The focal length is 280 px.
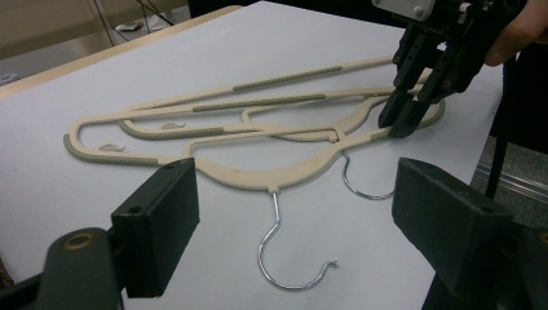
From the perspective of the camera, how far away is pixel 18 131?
0.990 feet

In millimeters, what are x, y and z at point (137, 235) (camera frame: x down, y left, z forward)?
(19, 32, 66)

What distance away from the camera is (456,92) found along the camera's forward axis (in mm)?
235

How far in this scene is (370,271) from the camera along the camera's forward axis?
0.19 meters

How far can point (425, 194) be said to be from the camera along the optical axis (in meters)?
0.08

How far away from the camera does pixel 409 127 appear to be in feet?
0.88

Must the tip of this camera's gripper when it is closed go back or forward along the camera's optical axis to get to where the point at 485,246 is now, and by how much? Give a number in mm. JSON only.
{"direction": "back", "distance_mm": 47}

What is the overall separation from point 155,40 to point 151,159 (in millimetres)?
362

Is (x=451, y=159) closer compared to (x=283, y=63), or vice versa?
(x=451, y=159)

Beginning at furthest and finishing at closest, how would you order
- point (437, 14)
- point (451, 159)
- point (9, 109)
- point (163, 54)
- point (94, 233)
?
point (163, 54), point (9, 109), point (451, 159), point (437, 14), point (94, 233)

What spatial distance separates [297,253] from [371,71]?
0.979 ft

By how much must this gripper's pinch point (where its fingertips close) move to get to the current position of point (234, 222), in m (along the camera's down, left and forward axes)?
(0.045, 0.040, 0.102)

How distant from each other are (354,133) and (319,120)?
41 millimetres

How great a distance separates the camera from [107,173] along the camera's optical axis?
0.25 metres

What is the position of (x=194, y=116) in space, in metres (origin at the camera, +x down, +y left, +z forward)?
(-0.043, 0.090, 0.318)

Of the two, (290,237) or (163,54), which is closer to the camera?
(290,237)

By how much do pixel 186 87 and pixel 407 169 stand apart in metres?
0.33

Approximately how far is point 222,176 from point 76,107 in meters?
0.22

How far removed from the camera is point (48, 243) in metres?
0.20

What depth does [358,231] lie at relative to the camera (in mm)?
209

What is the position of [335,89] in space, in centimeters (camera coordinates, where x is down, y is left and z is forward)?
(-8.4, -7.9, 36.0)

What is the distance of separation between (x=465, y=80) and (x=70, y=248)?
0.889ft

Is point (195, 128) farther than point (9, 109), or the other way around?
point (9, 109)

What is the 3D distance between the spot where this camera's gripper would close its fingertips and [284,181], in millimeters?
133

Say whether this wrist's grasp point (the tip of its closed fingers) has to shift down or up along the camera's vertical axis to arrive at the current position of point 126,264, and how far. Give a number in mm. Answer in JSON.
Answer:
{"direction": "down", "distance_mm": 19}

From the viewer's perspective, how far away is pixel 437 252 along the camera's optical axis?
0.08 m

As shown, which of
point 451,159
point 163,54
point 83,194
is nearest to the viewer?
point 83,194
